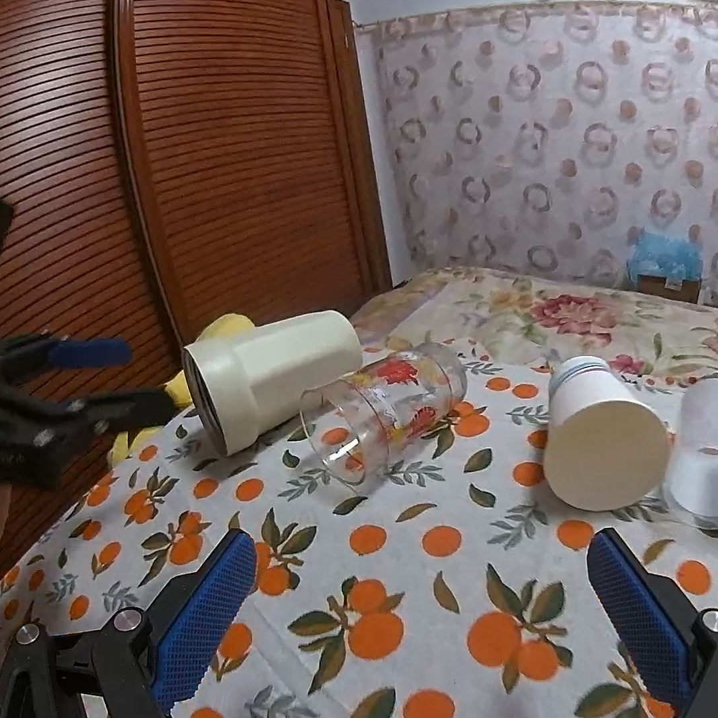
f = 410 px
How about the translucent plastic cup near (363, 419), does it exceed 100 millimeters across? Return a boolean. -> false
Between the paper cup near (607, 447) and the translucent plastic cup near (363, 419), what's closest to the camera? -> The closer one is the paper cup.
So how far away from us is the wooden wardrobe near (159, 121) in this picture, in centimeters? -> 55.8 centimeters, roughly.
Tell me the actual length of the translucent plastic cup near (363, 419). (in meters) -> Approximately 0.121 meters.
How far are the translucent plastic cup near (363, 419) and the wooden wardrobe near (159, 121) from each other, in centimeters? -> My estimate is 88.2 centimeters.
